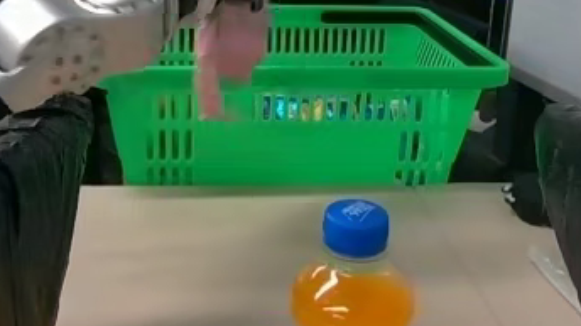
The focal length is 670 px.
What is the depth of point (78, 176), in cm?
9.5
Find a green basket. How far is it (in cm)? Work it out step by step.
Location: (362, 93)
Endpoints: (110, 96), (478, 96)
Span in pixels = 478 − 110 = 368 px
Actual span ≈ 34.4 cm
Depth = focal length × actual span ÷ span in pixels = 670 × 34.4 ÷ 368 = 62.6 cm
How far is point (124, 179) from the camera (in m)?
0.663
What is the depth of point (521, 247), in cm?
52.7
